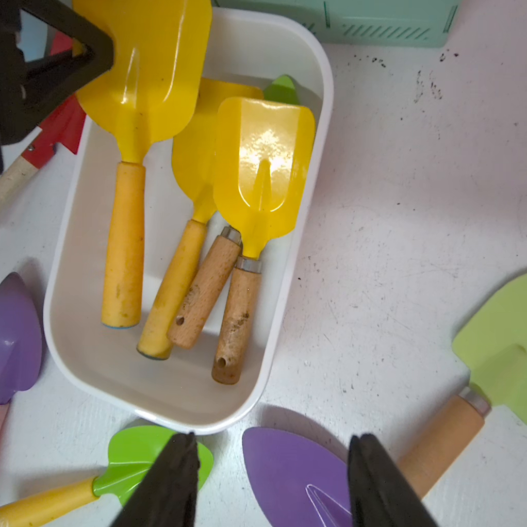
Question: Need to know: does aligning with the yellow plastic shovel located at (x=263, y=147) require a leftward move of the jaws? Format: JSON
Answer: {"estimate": true}

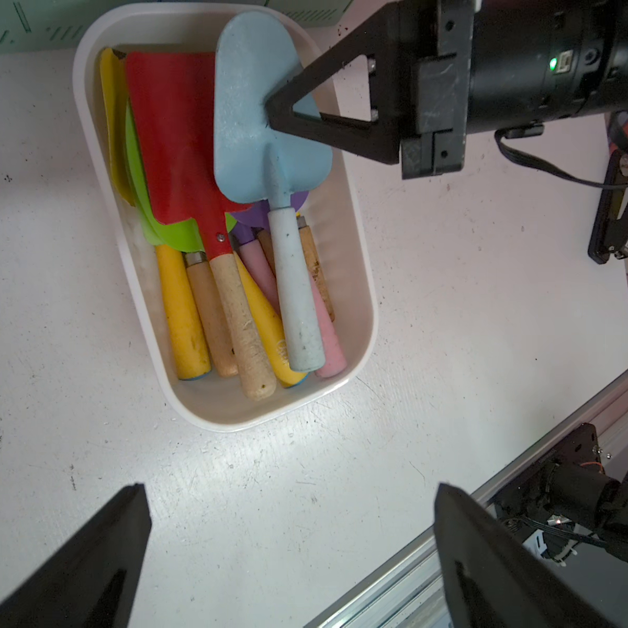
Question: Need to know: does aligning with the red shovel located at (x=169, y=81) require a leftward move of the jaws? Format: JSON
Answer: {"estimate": true}

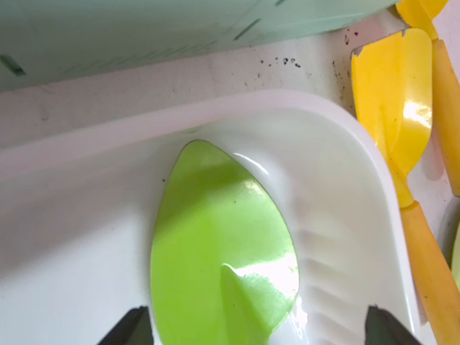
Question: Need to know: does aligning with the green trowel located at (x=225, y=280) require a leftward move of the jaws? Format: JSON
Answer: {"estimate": true}

